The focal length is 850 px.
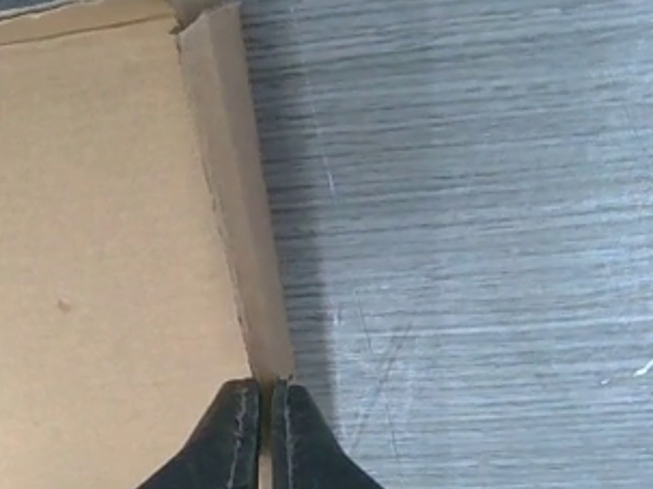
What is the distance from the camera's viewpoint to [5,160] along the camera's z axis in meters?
0.193

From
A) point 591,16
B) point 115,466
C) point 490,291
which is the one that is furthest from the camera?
point 115,466

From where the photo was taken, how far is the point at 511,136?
0.189m

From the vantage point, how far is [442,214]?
0.641 ft

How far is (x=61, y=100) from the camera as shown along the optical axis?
18.8 cm

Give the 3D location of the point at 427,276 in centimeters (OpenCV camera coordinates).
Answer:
(2.3, 0.8, 20.0)

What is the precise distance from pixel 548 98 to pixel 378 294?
5.8cm

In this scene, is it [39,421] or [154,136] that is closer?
[154,136]

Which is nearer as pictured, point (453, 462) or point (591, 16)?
point (591, 16)

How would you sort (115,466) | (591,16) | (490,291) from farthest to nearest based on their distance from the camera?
(115,466), (490,291), (591,16)

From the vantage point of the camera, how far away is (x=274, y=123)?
192 mm

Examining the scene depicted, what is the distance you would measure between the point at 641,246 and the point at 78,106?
5.11 inches

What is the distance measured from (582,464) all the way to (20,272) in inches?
5.79

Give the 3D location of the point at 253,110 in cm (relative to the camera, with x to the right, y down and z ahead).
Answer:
(-1.6, -2.9, 18.9)

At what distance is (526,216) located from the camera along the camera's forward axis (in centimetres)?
19.4

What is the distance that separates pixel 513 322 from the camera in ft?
0.663

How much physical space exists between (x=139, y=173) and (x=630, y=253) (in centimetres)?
11.2

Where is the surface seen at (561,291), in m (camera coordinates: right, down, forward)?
(0.054, 0.011, 0.199)

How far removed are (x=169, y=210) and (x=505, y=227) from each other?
0.251 ft

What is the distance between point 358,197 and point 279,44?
0.038 metres

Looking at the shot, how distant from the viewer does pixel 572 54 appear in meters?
0.183

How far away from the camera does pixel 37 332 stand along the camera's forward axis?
0.208m

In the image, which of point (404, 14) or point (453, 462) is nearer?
point (404, 14)
